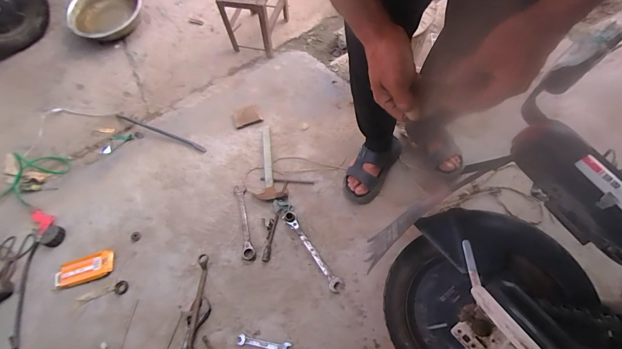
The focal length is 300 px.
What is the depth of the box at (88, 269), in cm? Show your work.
Edges: (54, 279), (114, 259)
Physical size across the line of sight ≈ 20.4 cm
Size in pixels = √((114 − 54)² + (279 − 259)²) = 63 px
Depth = focal length × physical size / size in pixels = 300 × 20.4 / 63 = 97.1 cm
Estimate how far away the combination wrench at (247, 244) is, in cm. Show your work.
Edges: (240, 184), (249, 261)
Physical size across the line of sight ≈ 25.7 cm
Size in pixels = √((249 − 240)² + (261 − 184)²) = 78 px
Depth = focal length × physical size / size in pixels = 300 × 25.7 / 78 = 98.8 cm
